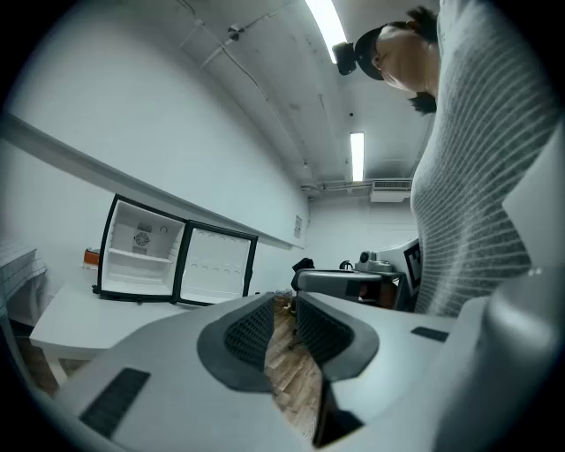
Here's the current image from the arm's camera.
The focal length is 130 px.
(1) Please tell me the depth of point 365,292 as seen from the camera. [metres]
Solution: About 0.165 m.
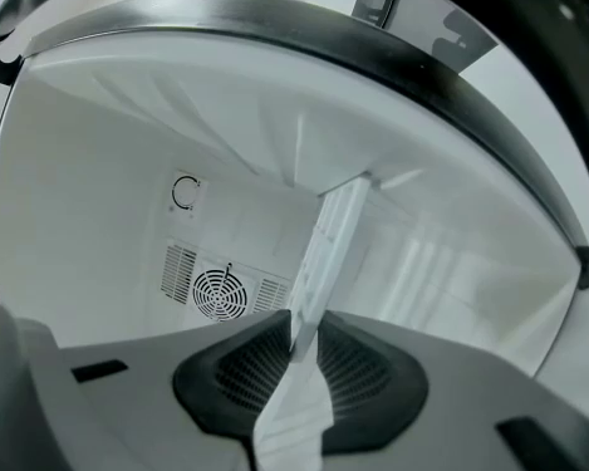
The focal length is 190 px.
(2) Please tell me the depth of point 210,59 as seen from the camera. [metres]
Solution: About 0.034 m.
